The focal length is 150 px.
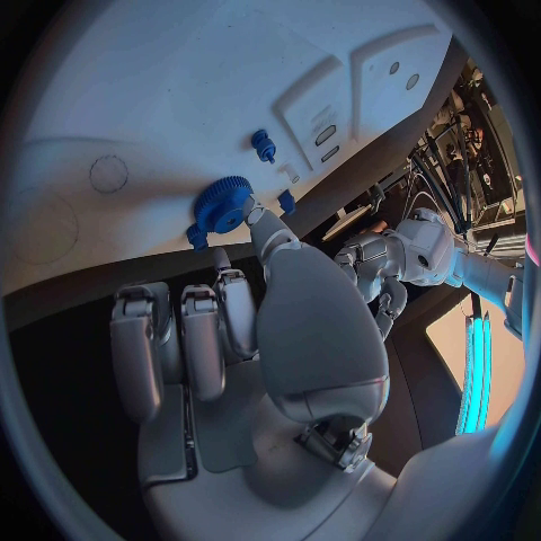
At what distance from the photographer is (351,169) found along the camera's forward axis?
0.242 m

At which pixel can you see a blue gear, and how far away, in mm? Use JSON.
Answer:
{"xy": [223, 203], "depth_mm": 126}

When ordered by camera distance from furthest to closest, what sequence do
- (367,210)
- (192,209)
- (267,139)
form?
(367,210) → (192,209) → (267,139)

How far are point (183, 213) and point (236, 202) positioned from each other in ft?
0.166

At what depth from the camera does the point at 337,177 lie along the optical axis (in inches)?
9.79

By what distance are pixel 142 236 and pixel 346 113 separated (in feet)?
0.682

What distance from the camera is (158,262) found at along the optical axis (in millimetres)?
183

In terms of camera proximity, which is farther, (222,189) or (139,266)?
(139,266)

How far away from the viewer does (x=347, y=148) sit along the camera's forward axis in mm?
159

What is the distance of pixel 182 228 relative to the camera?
0.141m

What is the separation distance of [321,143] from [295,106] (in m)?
0.062

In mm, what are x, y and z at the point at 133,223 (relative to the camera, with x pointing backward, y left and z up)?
(-92, 108, 30)

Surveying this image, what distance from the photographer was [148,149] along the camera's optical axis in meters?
0.058

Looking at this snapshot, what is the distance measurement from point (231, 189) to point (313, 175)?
0.132m

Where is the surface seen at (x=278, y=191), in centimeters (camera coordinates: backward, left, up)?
(-18.8, -1.6, 8.4)

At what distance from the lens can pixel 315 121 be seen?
0.312 ft

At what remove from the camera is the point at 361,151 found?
0.191 meters

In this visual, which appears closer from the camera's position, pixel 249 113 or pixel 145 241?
pixel 249 113
